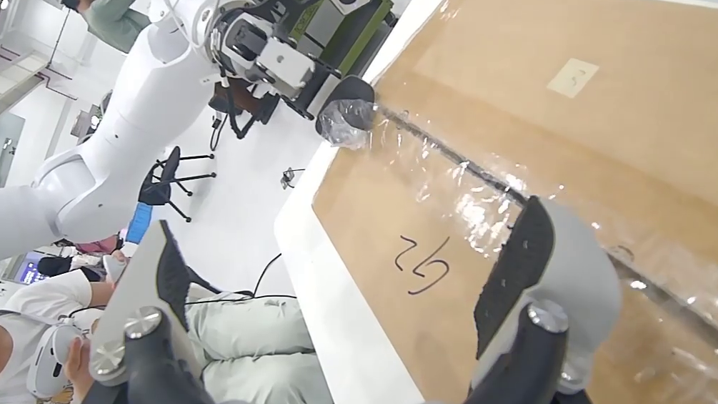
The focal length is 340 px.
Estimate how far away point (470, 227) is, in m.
0.20
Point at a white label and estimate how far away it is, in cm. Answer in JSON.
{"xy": [576, 74], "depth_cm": 17.3}
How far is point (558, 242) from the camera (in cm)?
7.9
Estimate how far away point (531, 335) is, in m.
0.07
